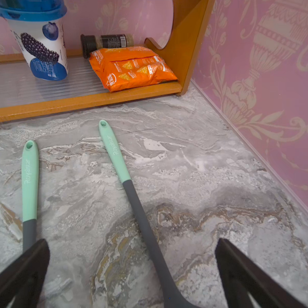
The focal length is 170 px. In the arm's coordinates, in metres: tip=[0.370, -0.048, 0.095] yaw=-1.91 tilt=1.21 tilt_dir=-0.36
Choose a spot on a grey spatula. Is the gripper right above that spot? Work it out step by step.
Grey spatula: pixel (137, 211)
Going straight down, the gripper lands at: (128, 278)
Offset right in the image: about 0.009 m
Offset up in the image: about 0.056 m
Image right, in the arm's axes = (cos(yaw), sin(yaw)) = (cos(-1.91), sin(-1.91)) = (-0.333, -0.943)
Image up, in the arm's axes = (-sin(yaw), cos(yaw)) = (0.943, -0.333)
Move = offset right * image right + offset up * image up = 0.009 * (-0.333, -0.943) + 0.056 * (0.943, -0.333) = (0.050, -0.027) m
Target = tip + move = (0.370, -0.048) + (0.050, -0.027) = (0.420, -0.075) m
Length of the move = sqrt(0.050^2 + (-0.027)^2) = 0.057 m
Lined up (within 0.02 m)? 0.057 >= 0.02, so no
